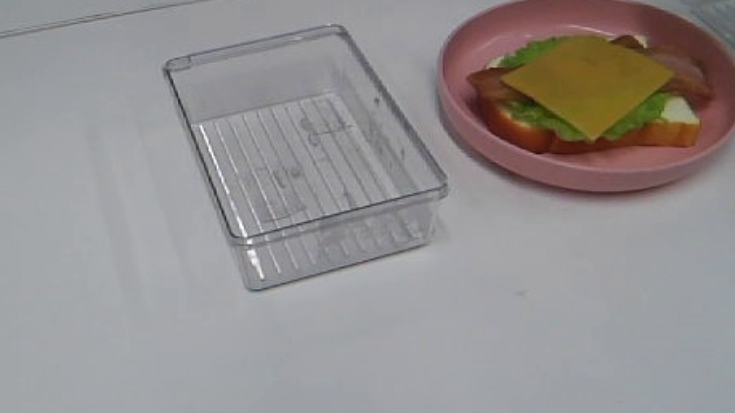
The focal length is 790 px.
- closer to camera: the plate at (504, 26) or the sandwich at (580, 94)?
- the sandwich
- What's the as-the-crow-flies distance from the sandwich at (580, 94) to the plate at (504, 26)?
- 12.0 centimetres
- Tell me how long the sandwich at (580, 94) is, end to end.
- 16.0 centimetres
